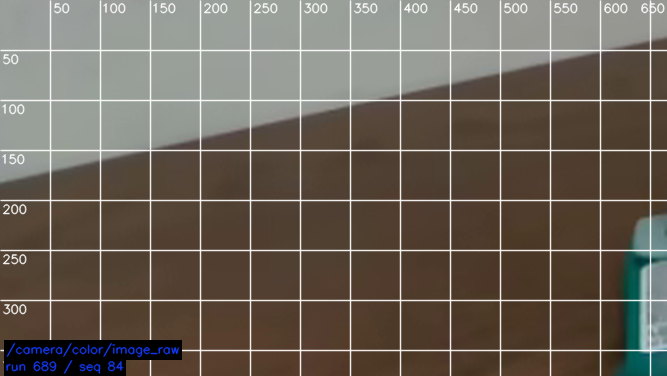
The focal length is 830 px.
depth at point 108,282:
46 cm
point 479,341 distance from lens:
37 cm
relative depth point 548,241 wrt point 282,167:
-12 cm
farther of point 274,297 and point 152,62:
point 152,62
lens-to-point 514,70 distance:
63 cm
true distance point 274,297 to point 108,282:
10 cm
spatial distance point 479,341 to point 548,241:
8 cm
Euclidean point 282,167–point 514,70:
20 cm
